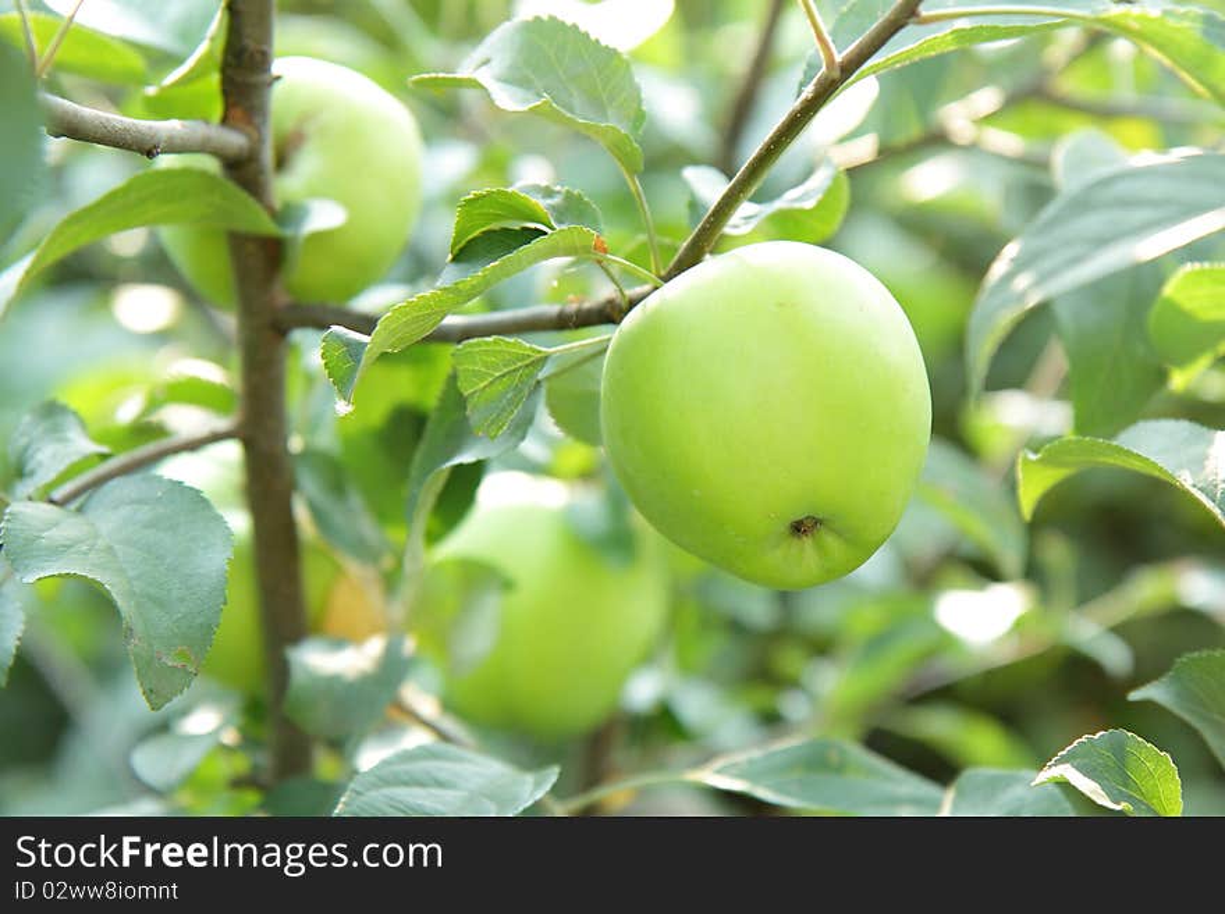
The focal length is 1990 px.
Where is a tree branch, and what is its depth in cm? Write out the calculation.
Location: (475, 322)
Edge pixels: (277, 324), (650, 291)
Apparent span = √((650 - 277)² + (324 - 291)²) = 374 px
Actual span ≈ 8.7 cm
Depth = focal length × actual span / apparent span = 1990 × 8.7 / 374 = 46.3 cm
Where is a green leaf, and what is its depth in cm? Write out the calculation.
Location: (437, 306)
Edge pixels: (326, 367), (588, 228)
Apparent span = √((588 - 326)² + (367 - 228)²) = 297 px
Actual span ≈ 6.0 cm
Depth = focal length × actual span / apparent span = 1990 × 6.0 / 297 = 40.2 cm
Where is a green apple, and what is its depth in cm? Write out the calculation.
Location: (770, 413)
Edge pixels: (723, 255), (823, 580)
Apparent span = √((823 - 723)² + (580 - 255)²) = 340 px
Actual span ≈ 6.8 cm
Depth = focal length × actual span / apparent span = 1990 × 6.8 / 340 = 39.8 cm
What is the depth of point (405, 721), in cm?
61.2
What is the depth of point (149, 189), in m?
0.448
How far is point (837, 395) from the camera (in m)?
0.392
